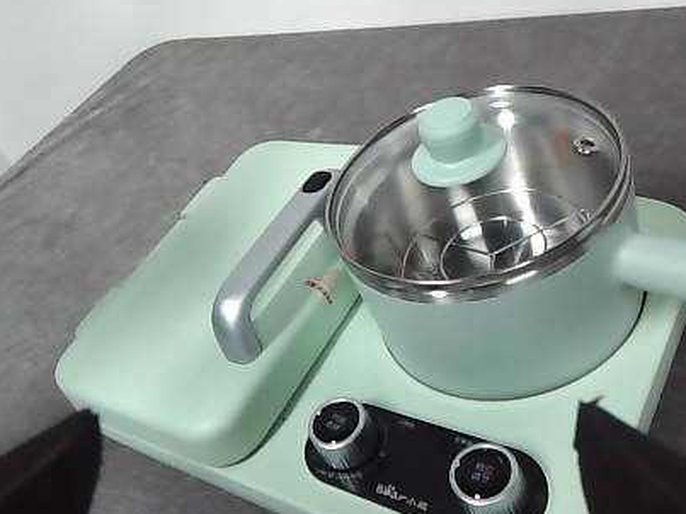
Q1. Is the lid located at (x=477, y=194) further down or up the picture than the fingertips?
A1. up

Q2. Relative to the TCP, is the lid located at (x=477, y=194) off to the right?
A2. yep

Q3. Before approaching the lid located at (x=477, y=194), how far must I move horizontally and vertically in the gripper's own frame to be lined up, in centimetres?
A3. 7.0 cm to the right / 4.2 cm down

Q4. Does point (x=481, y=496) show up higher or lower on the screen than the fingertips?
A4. lower

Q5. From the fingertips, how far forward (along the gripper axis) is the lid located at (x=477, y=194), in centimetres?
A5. 26.3 cm

